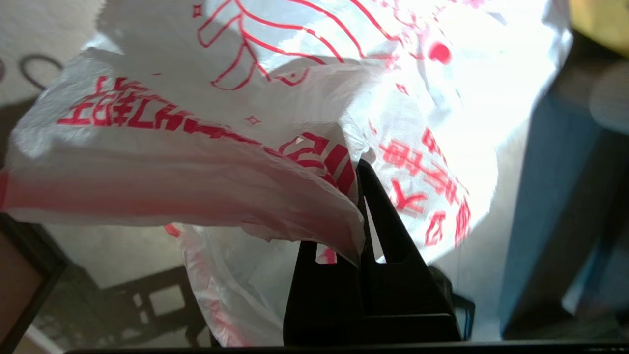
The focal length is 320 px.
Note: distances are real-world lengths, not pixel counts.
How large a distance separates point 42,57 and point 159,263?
0.43 meters

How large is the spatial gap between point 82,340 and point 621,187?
1.54 meters

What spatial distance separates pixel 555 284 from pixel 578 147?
0.56m

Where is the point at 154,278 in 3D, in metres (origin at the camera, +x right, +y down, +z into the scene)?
(-0.354, 0.221, 0.714)

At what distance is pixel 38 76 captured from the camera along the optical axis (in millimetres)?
501

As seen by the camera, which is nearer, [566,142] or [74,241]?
[74,241]

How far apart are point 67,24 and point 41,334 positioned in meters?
0.65

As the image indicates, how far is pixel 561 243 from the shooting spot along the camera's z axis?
1050mm

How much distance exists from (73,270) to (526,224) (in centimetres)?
118.8

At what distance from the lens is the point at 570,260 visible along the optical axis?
1100 mm

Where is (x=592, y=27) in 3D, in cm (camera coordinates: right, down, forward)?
(55.9, -30.3, 63.2)

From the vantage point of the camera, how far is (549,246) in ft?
3.42

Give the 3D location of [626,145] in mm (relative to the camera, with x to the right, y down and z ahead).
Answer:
(917, -100, 924)

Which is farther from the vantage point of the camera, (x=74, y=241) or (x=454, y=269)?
(x=454, y=269)

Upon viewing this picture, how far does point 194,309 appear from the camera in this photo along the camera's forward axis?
30.62 inches

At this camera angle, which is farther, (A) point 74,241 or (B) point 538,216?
(B) point 538,216

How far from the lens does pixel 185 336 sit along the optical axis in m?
0.80

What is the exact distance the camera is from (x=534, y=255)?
1.04m

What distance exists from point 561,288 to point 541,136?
0.69 metres

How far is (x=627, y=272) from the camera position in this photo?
1.00 metres

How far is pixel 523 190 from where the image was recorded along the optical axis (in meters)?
0.90
